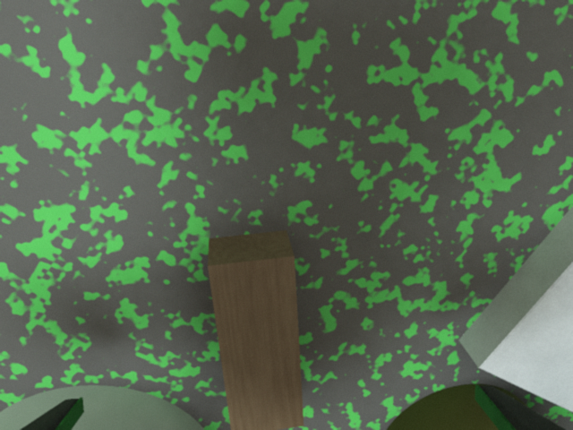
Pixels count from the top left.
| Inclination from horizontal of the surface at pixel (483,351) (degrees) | 90 |
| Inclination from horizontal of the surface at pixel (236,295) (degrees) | 0 |
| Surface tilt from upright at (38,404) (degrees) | 5 |
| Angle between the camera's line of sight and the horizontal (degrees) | 65 |
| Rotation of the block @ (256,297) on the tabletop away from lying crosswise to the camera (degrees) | 87 |
